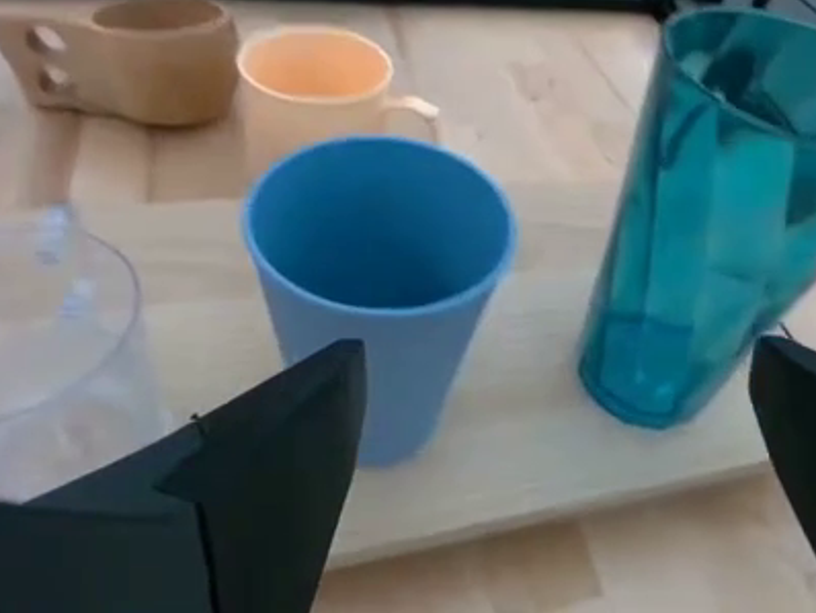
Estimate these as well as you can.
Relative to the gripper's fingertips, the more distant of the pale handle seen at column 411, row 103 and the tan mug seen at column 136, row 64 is the tan mug.
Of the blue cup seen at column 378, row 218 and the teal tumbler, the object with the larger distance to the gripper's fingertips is the blue cup.
